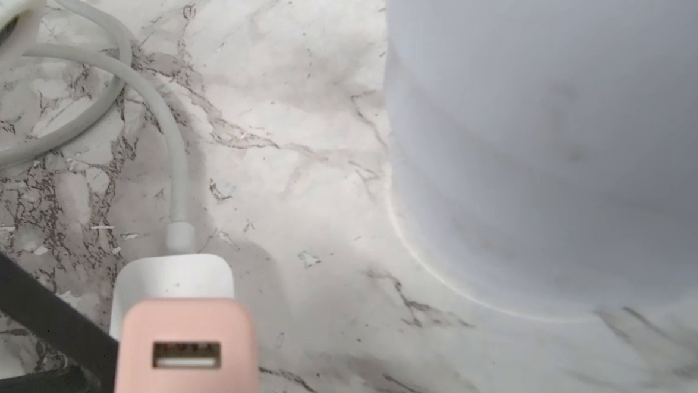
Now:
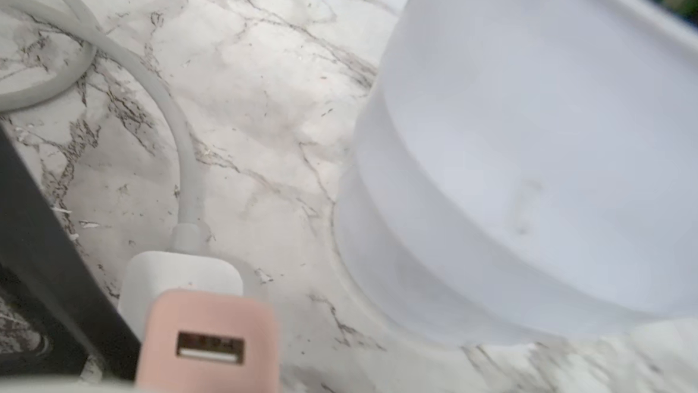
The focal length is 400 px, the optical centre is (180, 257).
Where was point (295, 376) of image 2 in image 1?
[349, 367]
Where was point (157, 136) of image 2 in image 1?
[191, 133]
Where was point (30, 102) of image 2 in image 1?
[76, 132]
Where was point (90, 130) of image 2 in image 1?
[128, 144]
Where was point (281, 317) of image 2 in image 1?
[331, 301]
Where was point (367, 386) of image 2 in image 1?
[447, 374]
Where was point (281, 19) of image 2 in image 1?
out of view
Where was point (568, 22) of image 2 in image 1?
out of view
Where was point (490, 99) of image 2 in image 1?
out of view
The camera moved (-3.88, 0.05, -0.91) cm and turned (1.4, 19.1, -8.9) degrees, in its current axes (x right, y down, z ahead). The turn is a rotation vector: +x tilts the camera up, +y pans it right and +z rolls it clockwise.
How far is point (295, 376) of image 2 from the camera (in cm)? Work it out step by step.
In image 1: (349, 367)
Lens distortion: small, but non-square pixels can throw off triangulation
Depth ≈ 14.8 cm
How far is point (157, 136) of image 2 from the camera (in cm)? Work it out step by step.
In image 1: (191, 133)
Lens distortion: small, but non-square pixels can throw off triangulation
Depth ≈ 19.6 cm
